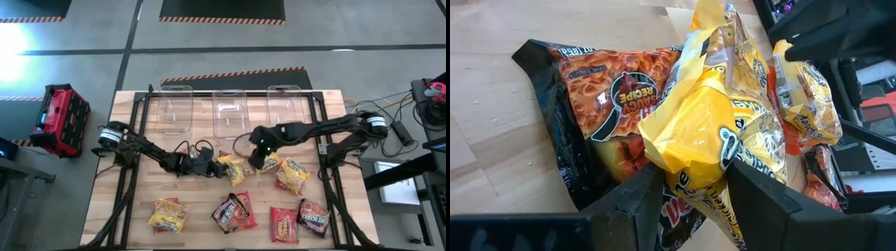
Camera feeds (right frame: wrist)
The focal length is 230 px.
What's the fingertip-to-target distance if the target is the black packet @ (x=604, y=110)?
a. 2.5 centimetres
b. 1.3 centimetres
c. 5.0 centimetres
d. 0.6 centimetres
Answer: c
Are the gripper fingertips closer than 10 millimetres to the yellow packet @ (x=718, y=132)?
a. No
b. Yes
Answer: a
